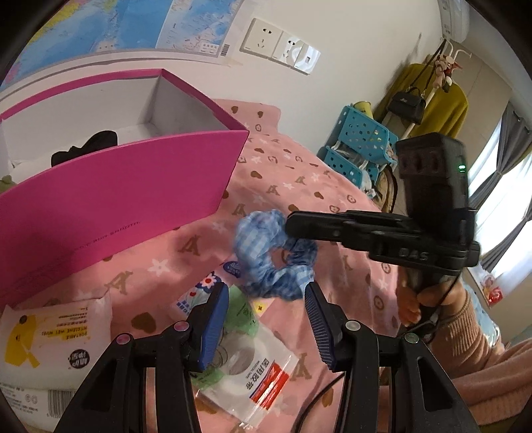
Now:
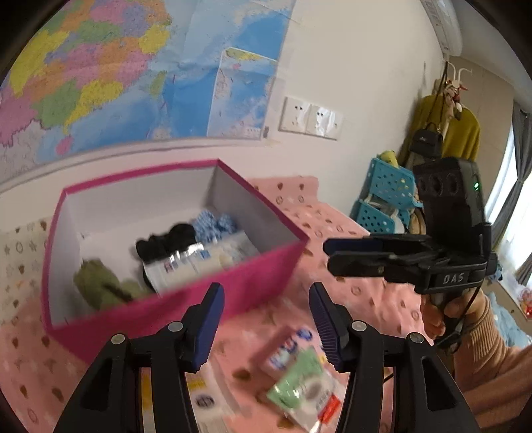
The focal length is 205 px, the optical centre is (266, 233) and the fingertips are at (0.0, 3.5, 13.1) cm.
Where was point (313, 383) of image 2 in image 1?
[243, 347]
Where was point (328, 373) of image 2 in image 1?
[267, 330]
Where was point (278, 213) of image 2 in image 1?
[216, 110]
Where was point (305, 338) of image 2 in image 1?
[232, 275]
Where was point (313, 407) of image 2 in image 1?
[242, 384]
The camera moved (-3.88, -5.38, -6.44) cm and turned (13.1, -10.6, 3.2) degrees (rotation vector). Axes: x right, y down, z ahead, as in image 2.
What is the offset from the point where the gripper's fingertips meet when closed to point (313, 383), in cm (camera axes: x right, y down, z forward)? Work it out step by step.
In image 1: (243, 347)
Lens distortion: too large to triangulate
Depth ≈ 16.2 cm
Right of the camera ≈ 4.7 cm
Down from the camera ≈ 15.1 cm
From the fingertips = (right, down, depth) - fingertips = (4.7, 15.1, 16.2) - (0.0, 3.5, 13.1) = (4.7, 11.6, 3.1) cm
Between the fingers? no
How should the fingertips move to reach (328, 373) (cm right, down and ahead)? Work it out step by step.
In image 1: (267, 330)
Lens distortion: too large to triangulate
Depth ≈ 18.1 cm
Right of the camera ≈ 6.8 cm
Down from the camera ≈ 15.4 cm
From the fingertips = (right, down, depth) - fingertips = (6.8, 15.4, 18.1) - (0.0, 3.5, 13.1) = (6.8, 11.9, 5.0) cm
Between the fingers? no
